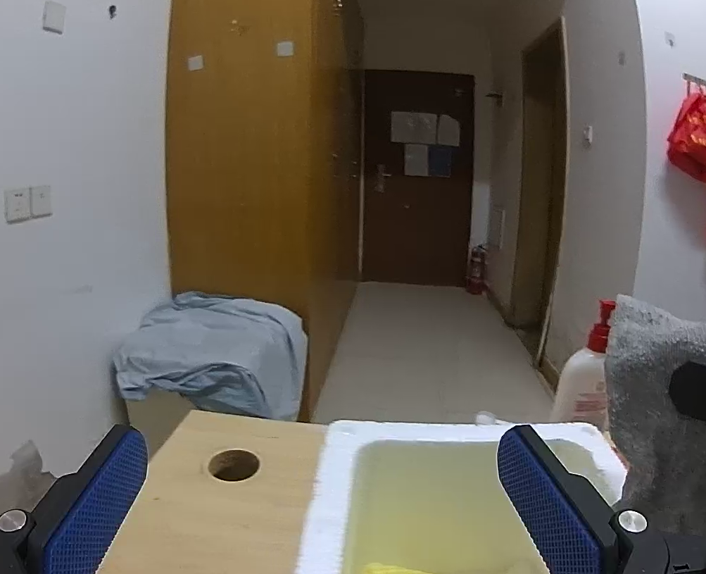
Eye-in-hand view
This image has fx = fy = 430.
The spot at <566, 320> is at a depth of 2.1 m.
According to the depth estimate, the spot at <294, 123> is 1.5 m from the camera.
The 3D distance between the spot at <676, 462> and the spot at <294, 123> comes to 1.6 m.
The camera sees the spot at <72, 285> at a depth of 1.1 m.
